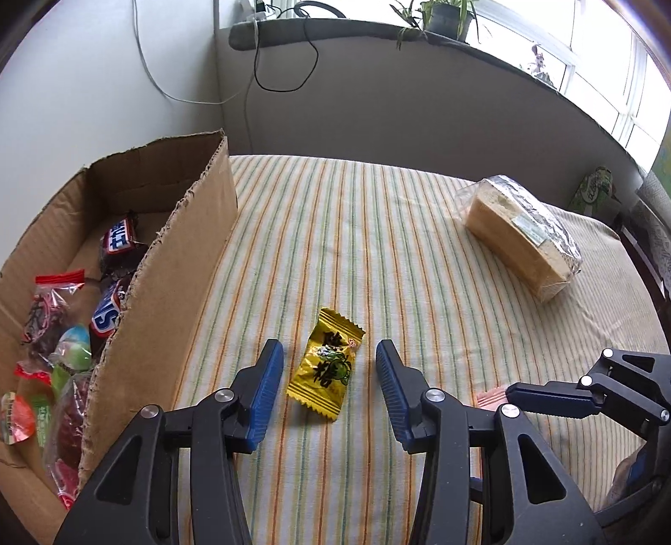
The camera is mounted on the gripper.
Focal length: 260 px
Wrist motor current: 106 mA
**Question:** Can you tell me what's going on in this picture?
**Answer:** Two black gripper arms reach over a striped cloth with a small yellow wrapped candy on it, beside a cardboard box of wrapped sweets and a clear-and-foil package.

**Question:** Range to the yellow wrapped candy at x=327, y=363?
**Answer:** 107 millimetres

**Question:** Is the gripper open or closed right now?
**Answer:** It's open.

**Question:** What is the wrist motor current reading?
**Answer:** 106 mA

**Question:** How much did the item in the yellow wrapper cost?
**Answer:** The photo can't tell me that.

